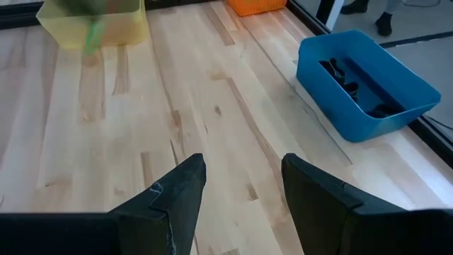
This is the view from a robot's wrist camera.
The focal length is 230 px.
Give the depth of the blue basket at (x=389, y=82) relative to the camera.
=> 15 in
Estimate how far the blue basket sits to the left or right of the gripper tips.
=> 10 in right
